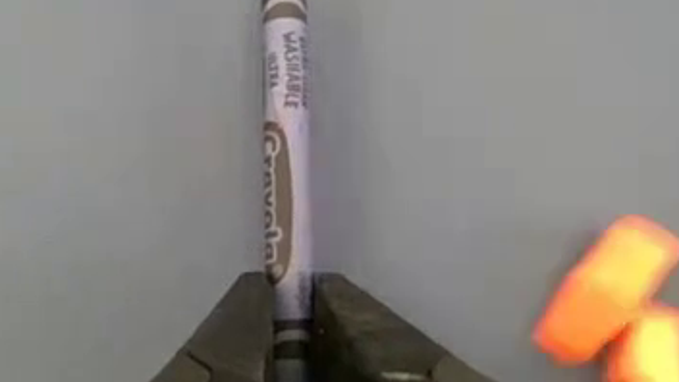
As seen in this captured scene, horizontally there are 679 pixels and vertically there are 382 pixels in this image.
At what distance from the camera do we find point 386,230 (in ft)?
0.402

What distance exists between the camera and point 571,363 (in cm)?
11.6

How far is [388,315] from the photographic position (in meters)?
0.088

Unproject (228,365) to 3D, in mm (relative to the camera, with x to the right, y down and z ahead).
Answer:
(-13, 20, 69)

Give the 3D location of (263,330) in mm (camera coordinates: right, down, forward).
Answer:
(-10, 18, 80)

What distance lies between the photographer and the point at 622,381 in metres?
0.110

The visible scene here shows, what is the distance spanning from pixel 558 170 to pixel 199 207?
0.225 ft

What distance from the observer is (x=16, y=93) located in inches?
5.11

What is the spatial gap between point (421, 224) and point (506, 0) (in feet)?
0.164

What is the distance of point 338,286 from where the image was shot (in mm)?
99

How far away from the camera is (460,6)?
135 mm

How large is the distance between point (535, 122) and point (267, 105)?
5.2cm

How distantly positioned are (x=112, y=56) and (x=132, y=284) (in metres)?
0.051

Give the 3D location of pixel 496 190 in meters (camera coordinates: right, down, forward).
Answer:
(0.029, 0.000, 0.125)

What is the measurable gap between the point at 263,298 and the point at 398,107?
0.178 feet

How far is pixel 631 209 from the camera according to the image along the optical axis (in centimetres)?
12.4

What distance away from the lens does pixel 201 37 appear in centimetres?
13.3

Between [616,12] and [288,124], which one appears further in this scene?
[616,12]
